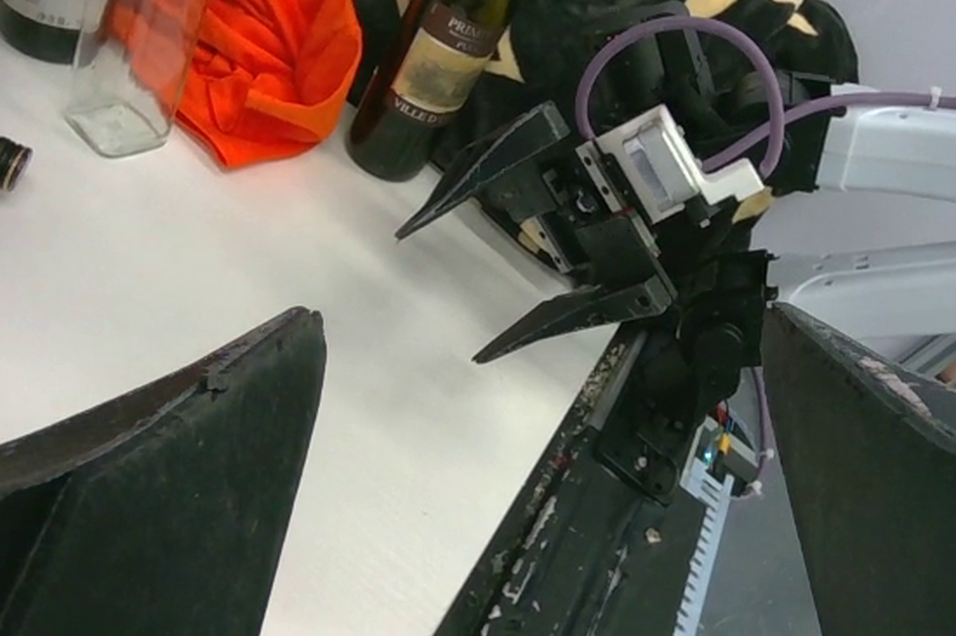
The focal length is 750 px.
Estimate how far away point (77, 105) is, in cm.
50.9
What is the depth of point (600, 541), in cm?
50.5
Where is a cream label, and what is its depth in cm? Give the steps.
Position in the image: (452, 32)
Opposite edges: (409, 50), (474, 82)
Size in pixels = sqrt((474 - 409)^2 + (82 - 50)^2) = 72 px
Physical size ≈ 5.6 cm
Distance = focal length * physical size / size in pixels = 750 * 5.6 / 72 = 58.3 cm
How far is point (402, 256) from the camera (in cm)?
59.7
